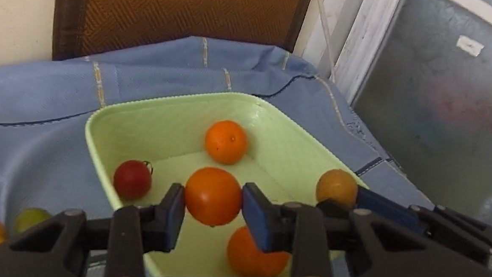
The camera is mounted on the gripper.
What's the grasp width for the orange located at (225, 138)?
3.7 centimetres

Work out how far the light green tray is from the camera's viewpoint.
26.1 centimetres

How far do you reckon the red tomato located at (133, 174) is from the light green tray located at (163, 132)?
6.1 centimetres

